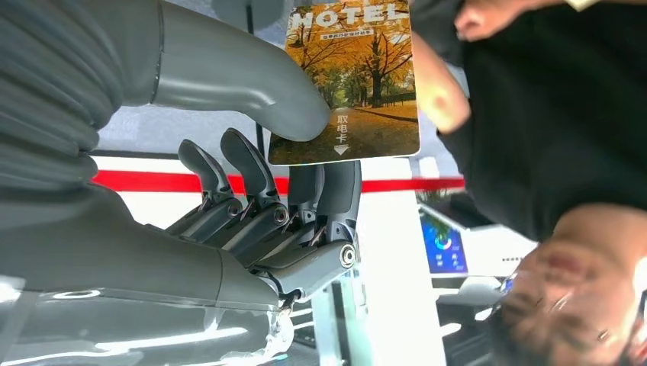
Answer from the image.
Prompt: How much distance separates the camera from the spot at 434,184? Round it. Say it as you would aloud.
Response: Forty-five inches

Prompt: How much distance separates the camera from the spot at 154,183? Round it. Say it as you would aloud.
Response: Twenty-six inches

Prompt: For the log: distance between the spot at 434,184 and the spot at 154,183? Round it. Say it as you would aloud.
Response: Thirty-four inches

